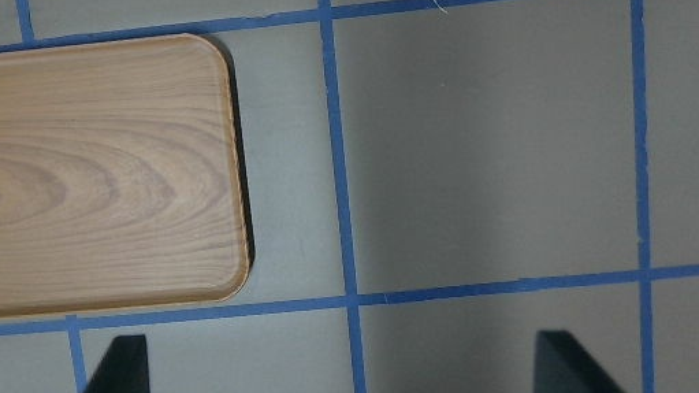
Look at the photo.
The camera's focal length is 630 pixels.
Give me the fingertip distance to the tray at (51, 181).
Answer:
0.427 meters
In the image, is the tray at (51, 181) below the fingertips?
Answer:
no
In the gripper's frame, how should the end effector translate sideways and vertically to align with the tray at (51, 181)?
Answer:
left: 0.214 meters, down: 0.035 meters
